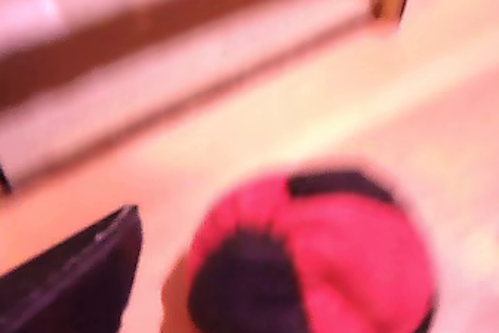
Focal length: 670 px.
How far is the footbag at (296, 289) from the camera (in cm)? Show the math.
Physical size ~ 5.7 cm
Edges: (189, 296), (434, 281)
Apparent size = sqrt((434 - 189)**2 + (296 - 281)**2) = 245 px
Depth = focal length * physical size / apparent size = 670 * 5.7 / 245 = 15.6 cm
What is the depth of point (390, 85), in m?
0.233
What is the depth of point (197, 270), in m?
0.156
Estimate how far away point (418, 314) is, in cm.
15.1
